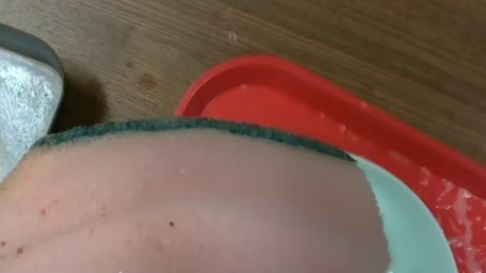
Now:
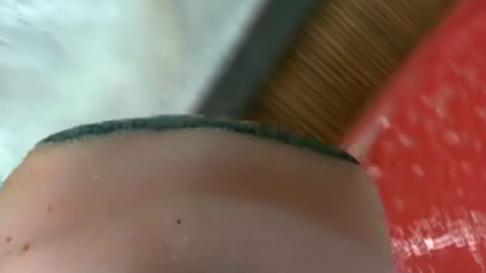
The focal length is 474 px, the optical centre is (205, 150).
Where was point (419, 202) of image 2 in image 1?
hidden
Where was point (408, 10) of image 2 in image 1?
[163, 110]
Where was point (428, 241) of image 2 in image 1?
hidden
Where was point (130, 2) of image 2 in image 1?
out of view
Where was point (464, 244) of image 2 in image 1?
hidden
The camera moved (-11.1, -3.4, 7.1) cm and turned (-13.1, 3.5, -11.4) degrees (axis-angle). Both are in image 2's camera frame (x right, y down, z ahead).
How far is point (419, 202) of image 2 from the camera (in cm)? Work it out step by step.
Same point in image 1: hidden, so can't triangulate
Estimated depth ≈ 20.8 cm
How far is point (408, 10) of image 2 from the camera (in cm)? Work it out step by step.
Same point in image 1: (163, 110)
Lens distortion: small
Without the rotation = (163, 110) rotated by (13.1, -3.5, 11.4) degrees = (151, -14)
Shift in x = 151 - 408 = -257 px
Pixels from centre = 151 - 205 = -54 px
Depth = (focal length × move right - pixels from centre × move ahead) / shift = (474 × (-11.1) - (-54) × 7.1) / (-257) = (-5261.4 - (-383.4)) / (-257) = -4878 / (-257) = 19.0 cm
